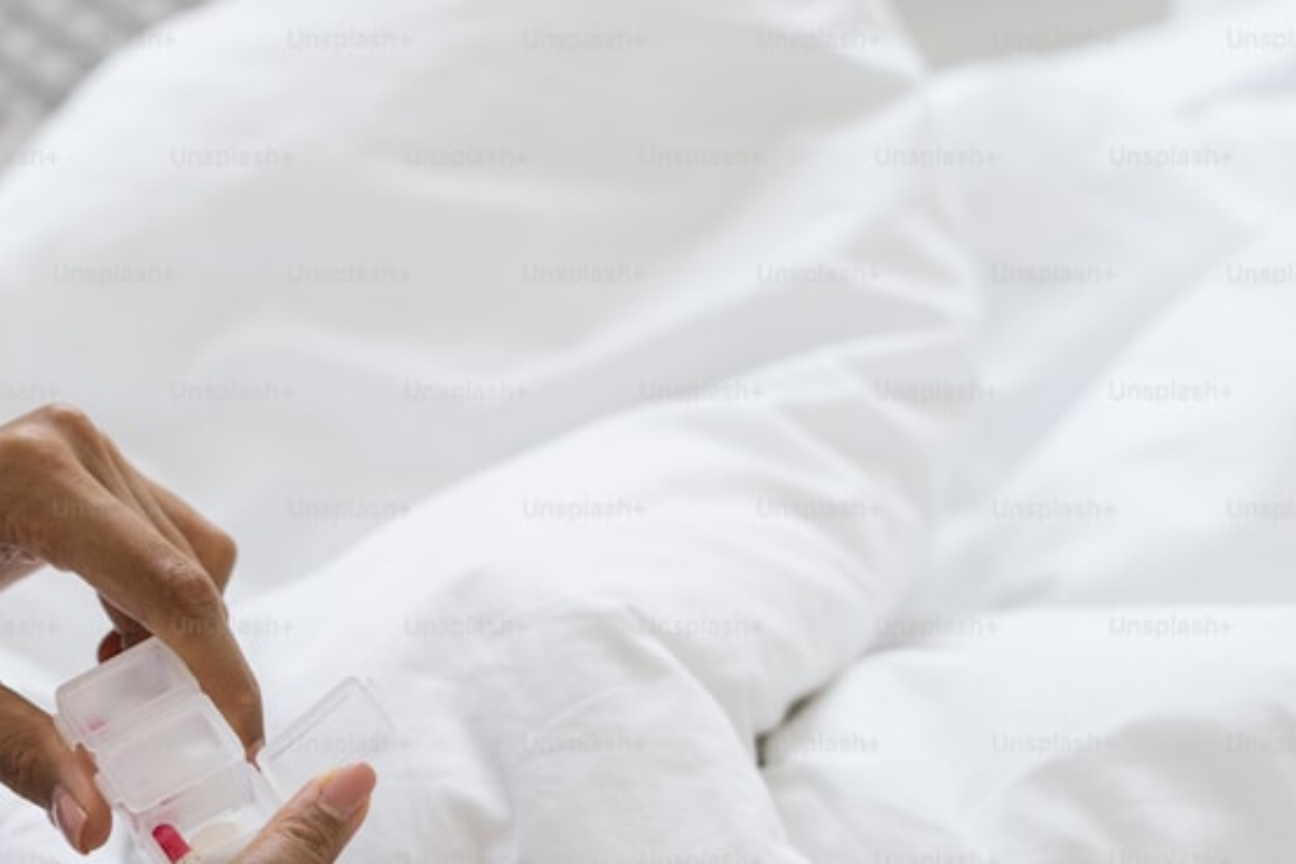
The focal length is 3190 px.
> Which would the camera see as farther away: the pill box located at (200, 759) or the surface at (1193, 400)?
The surface at (1193, 400).
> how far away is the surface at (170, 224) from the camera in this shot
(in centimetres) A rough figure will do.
121 centimetres.
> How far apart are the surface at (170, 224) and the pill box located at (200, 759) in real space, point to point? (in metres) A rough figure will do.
0.38 metres.
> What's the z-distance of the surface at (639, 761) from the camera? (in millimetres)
935 millimetres.
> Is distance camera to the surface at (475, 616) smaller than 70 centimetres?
Nope.
